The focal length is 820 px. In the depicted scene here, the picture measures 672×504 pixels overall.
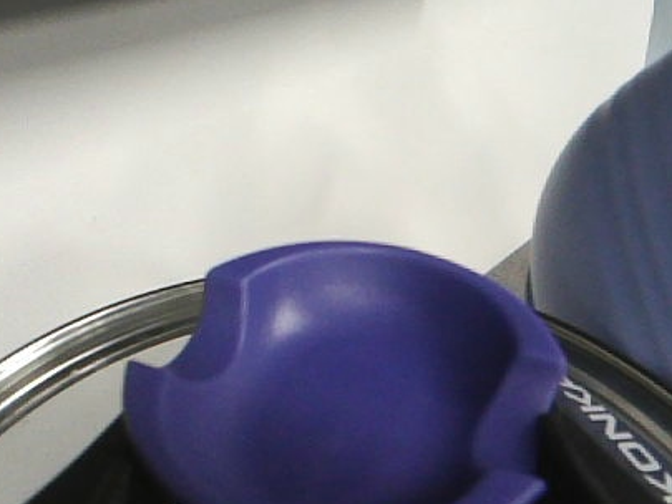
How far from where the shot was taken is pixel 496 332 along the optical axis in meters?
0.123

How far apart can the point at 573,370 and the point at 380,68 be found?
1.043ft

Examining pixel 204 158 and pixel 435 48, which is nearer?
pixel 204 158

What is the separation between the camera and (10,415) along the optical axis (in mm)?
171

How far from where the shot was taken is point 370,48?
46.5 centimetres

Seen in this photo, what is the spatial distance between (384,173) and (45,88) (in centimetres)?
24.4

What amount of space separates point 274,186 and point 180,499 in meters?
0.348

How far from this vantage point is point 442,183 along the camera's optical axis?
57.2cm

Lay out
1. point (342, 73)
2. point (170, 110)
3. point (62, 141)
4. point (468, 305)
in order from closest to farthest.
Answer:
point (468, 305)
point (62, 141)
point (170, 110)
point (342, 73)

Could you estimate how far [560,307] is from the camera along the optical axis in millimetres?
217

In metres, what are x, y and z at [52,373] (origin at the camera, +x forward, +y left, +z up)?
(0.179, 0.061, -0.026)

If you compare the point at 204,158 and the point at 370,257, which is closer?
the point at 370,257

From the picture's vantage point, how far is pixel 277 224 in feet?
1.466

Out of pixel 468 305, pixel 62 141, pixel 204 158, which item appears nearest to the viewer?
pixel 468 305

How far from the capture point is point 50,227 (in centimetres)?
33.5

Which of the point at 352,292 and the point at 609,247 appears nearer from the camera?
the point at 352,292

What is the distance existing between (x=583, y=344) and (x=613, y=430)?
0.029 metres

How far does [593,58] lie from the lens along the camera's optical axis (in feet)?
2.341

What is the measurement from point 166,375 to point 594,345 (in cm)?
11.8

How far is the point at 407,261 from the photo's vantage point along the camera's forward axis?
136 mm

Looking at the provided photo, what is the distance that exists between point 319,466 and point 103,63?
0.259 meters

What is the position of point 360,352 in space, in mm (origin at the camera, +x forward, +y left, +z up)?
(129, -4, -16)

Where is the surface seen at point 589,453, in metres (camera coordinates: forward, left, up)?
(0.098, -0.030, -0.024)
